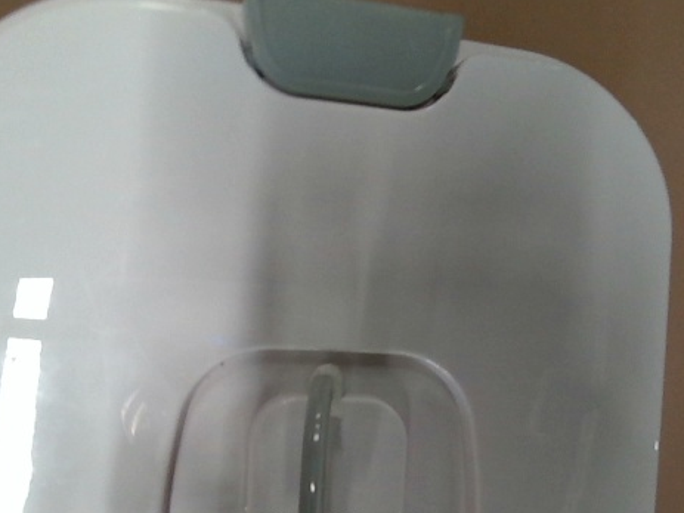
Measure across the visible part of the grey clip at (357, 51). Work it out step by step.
Real size ≈ 6.2 cm
Opposite edges: (247, 33), (451, 67)
Size in the image = √((451 - 247)² + (67 - 33)²) = 207 px
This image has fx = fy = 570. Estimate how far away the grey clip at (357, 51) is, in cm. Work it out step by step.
Distance = focal length · real size / size in the image = 570 · 6.2 / 207 = 17.1 cm
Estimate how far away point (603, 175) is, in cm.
19.1
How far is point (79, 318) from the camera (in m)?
0.170
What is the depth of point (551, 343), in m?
0.198
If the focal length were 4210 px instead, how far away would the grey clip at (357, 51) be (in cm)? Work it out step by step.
Distance = focal length · real size / size in the image = 4210 · 6.2 / 207 = 126.1 cm
